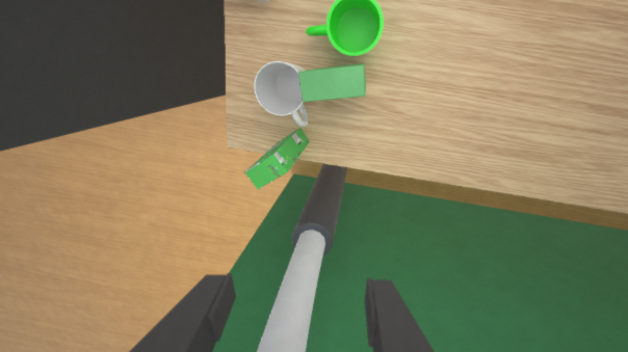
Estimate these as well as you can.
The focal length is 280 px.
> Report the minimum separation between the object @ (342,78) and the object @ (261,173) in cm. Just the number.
8
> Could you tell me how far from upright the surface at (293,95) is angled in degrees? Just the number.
90
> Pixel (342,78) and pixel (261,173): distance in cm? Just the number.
17
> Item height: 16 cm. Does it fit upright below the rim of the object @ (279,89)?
no
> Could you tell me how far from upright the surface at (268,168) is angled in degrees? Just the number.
90
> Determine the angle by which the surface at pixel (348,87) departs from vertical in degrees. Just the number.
90
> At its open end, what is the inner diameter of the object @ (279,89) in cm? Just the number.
8
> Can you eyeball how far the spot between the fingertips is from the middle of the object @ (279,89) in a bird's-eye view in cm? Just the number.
11
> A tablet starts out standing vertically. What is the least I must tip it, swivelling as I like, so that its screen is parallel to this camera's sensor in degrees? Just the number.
65
